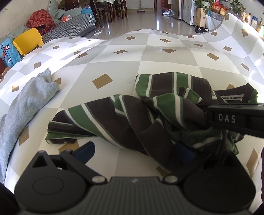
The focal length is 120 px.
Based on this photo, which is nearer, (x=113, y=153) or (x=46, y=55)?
(x=113, y=153)

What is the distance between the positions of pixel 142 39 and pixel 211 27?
1.657m

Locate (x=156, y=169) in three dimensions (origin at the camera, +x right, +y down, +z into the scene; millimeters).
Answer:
(30, 78, 160)

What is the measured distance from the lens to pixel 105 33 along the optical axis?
1.521 meters

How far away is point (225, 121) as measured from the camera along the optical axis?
0.085 m

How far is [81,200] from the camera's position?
0.136 ft

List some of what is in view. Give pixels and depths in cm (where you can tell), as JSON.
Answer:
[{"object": "grey garment", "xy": [28, 102]}, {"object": "checkered table cover", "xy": [148, 55], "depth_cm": 35.7}, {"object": "yellow chair", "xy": [28, 41]}]

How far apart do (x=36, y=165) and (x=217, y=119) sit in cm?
15.5

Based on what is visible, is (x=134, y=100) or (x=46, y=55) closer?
(x=134, y=100)

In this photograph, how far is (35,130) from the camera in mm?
218

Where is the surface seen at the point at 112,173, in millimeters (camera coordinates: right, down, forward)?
(-32, 86, 161)

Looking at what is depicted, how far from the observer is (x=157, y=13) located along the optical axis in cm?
284.9

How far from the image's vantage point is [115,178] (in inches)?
2.30

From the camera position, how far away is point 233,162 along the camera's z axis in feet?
0.204

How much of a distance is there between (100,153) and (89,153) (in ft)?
0.204

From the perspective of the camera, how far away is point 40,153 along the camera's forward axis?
0.070 m

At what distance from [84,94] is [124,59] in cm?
16.7

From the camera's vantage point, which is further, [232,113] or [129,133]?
[129,133]
